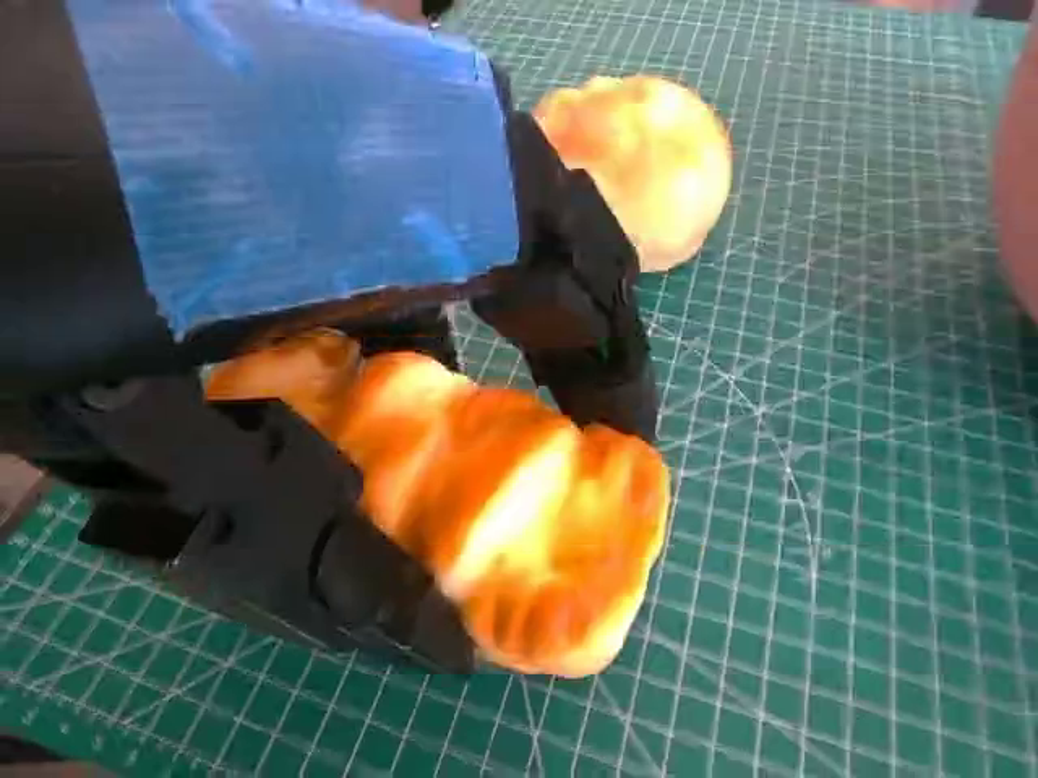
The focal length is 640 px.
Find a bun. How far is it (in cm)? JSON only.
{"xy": [641, 162], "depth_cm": 19.9}
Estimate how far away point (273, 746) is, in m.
0.144
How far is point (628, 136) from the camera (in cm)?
20.1
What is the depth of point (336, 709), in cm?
14.8
